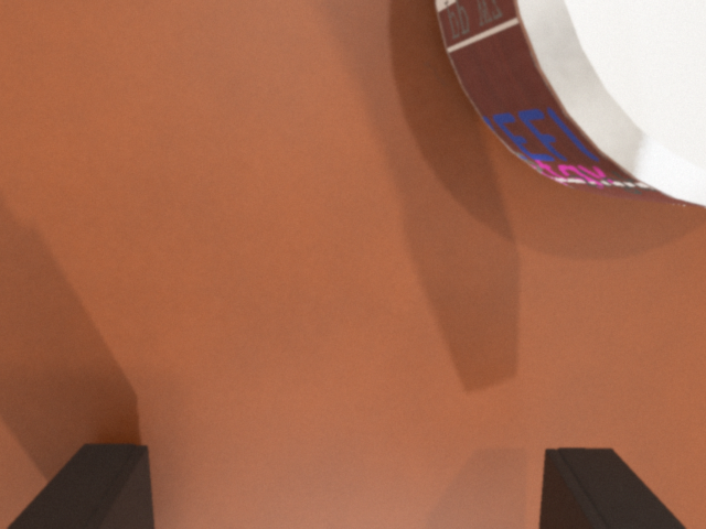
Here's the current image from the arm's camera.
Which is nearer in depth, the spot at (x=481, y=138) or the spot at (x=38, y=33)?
the spot at (x=38, y=33)
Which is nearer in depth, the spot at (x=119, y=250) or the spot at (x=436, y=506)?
the spot at (x=119, y=250)
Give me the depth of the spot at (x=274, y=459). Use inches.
4.7 inches
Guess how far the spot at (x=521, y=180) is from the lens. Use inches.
4.8 inches
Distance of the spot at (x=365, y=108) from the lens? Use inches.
4.4 inches
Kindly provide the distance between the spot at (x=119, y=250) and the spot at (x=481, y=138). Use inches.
2.7 inches
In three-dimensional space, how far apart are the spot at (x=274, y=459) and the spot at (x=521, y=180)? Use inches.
2.8 inches
